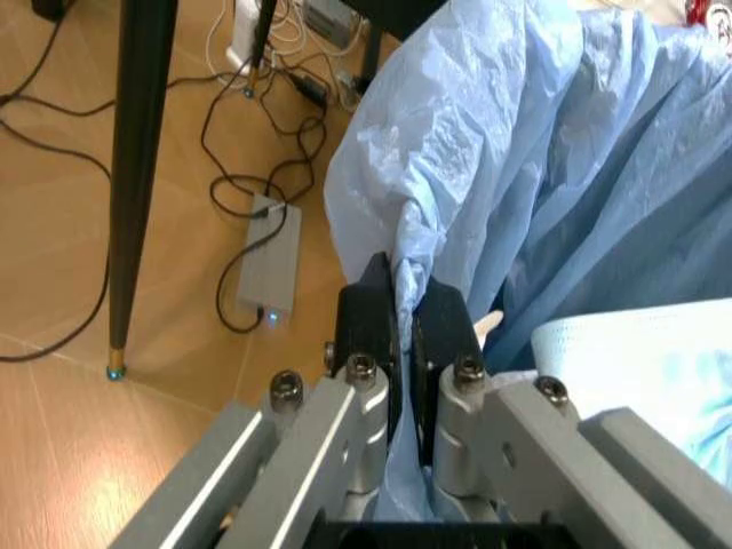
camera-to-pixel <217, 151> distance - 106 cm
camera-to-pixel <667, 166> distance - 16 cm
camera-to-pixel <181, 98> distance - 109 cm
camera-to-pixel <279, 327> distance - 92 cm
